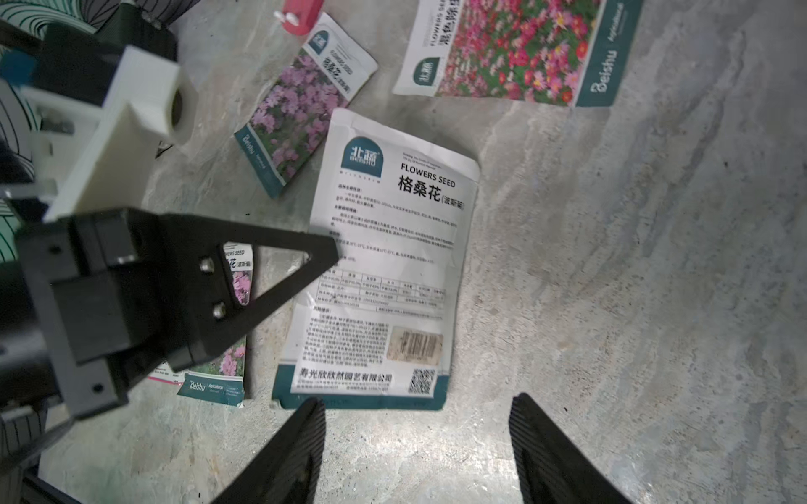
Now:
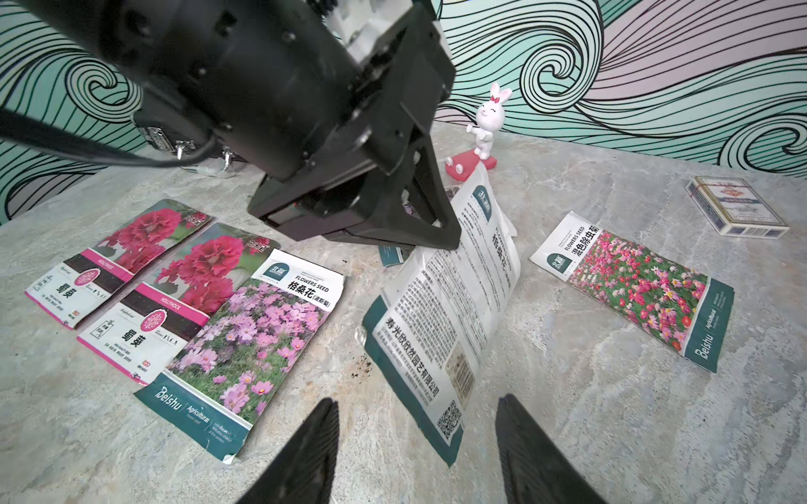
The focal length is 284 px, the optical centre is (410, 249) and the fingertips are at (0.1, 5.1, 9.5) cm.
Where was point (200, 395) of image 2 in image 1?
[209, 376]
